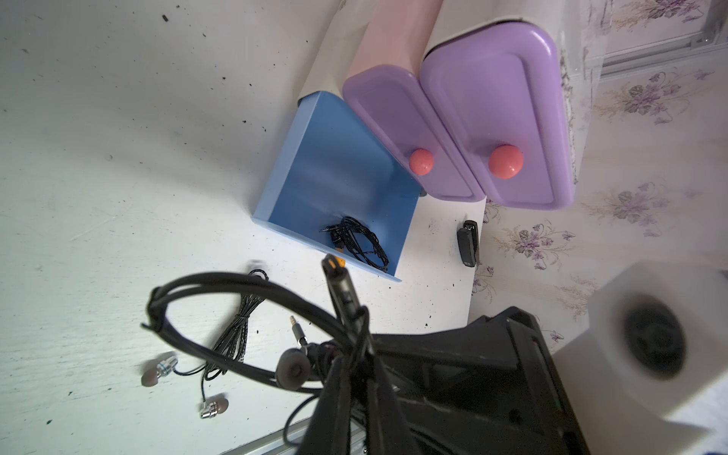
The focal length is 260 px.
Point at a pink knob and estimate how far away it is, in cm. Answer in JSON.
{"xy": [506, 158], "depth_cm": 19.3}
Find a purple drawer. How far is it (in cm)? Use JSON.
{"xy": [489, 76], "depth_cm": 14.9}
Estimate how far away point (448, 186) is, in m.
0.293
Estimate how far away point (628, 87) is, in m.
0.608
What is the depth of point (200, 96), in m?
0.214
